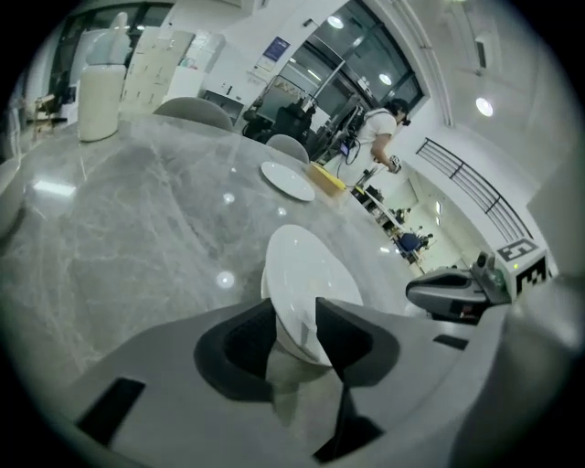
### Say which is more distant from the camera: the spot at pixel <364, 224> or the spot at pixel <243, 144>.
spot at pixel <364, 224>

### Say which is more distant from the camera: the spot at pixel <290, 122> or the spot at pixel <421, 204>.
spot at pixel <421, 204>

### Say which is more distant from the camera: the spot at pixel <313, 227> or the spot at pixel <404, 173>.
spot at pixel <404, 173>

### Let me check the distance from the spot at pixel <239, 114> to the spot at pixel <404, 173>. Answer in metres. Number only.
5.21

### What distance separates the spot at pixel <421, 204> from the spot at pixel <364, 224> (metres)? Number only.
5.35

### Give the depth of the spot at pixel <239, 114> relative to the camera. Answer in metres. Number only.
2.02

